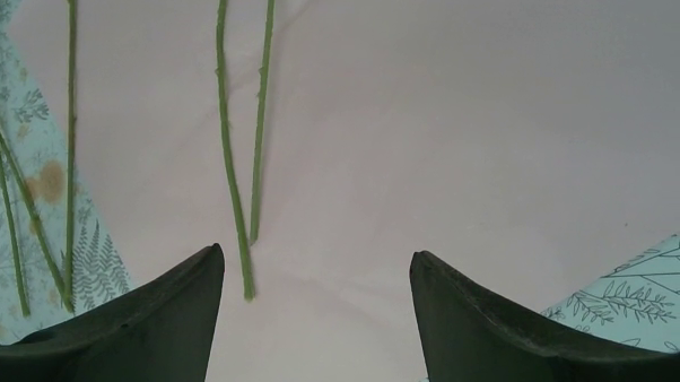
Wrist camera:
the green stem at pixel (256, 191) ahead of fingertips along the approach axis: 6 inches
axial distance tip to the paper at pixel (472, 104): 6 inches
hand lateral shift for the paper at pixel (472, 104): right 4 inches
the green stem at pixel (256, 191) sideways correction: left 2 inches
